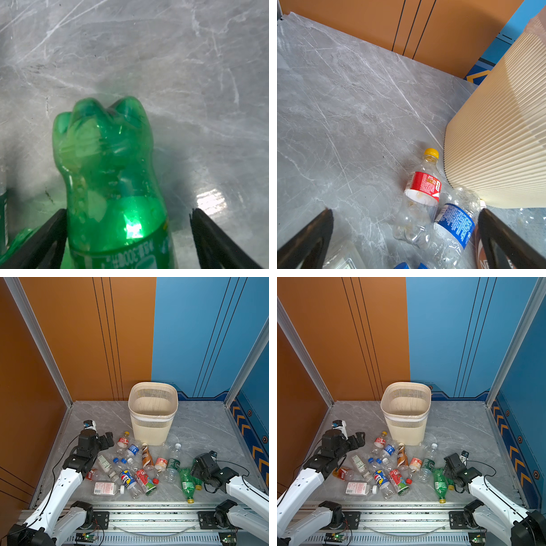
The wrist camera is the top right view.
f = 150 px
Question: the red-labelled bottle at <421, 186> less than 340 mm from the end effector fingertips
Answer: yes

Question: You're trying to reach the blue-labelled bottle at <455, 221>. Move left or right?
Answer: Going by the photo, right.

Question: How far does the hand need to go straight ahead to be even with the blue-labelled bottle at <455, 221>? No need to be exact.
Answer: Looks like 4 in.

